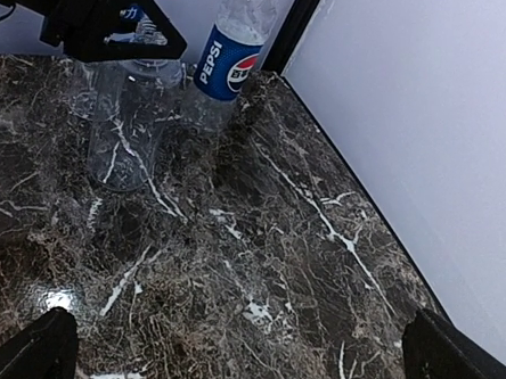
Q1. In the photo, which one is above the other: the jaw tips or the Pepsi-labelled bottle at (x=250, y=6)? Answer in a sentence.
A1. In the photo, the Pepsi-labelled bottle at (x=250, y=6) is above the jaw tips.

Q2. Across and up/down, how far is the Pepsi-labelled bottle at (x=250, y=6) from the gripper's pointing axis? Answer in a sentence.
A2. To line the gripper up with the Pepsi-labelled bottle at (x=250, y=6) in its own frame, it should move 0.007 meters to the right and 0.044 meters up.

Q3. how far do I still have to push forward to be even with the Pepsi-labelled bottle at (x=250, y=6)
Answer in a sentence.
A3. For the fingertips to be even with the Pepsi-labelled bottle at (x=250, y=6), the arm must advance 0.341 meters.

